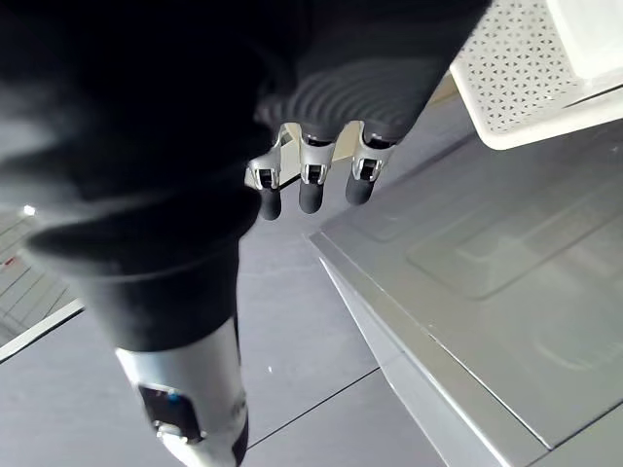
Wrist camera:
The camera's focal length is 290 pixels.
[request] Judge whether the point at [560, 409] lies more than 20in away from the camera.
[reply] No
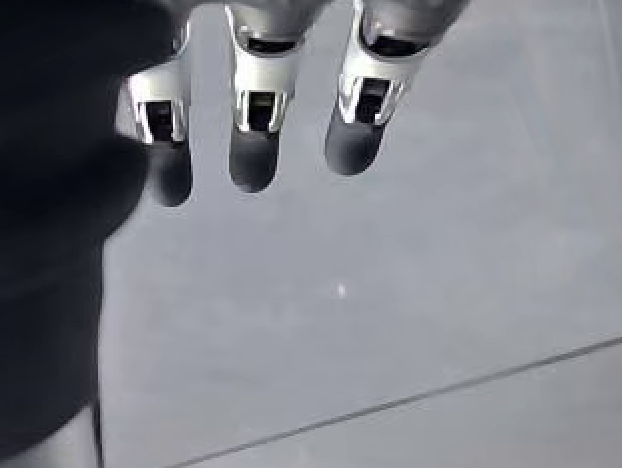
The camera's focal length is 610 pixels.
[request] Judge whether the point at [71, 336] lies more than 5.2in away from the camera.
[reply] No
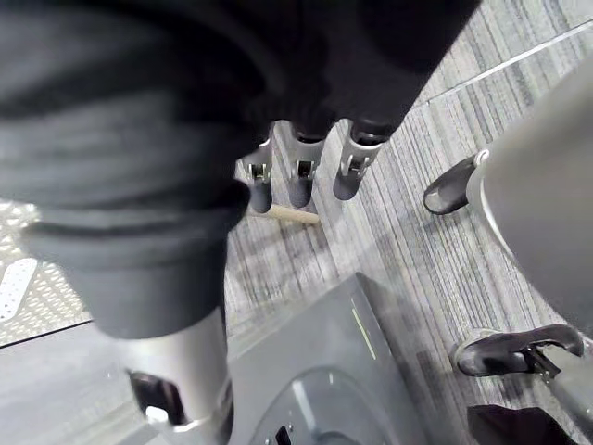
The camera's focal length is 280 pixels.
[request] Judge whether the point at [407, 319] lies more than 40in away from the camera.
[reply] No
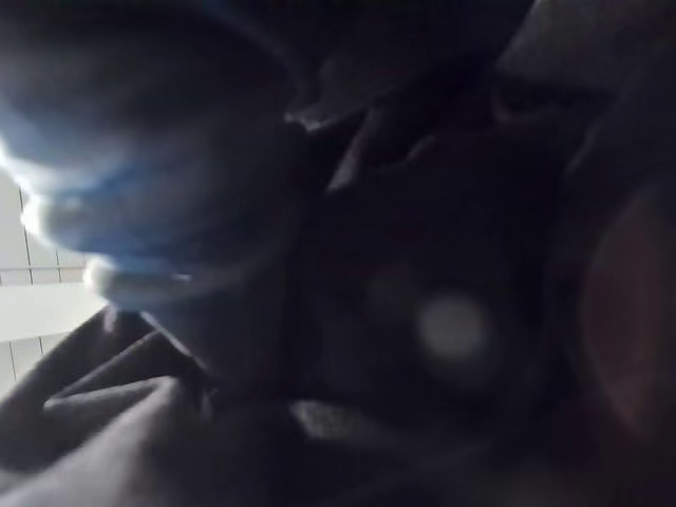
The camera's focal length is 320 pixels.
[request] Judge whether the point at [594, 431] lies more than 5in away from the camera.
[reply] No
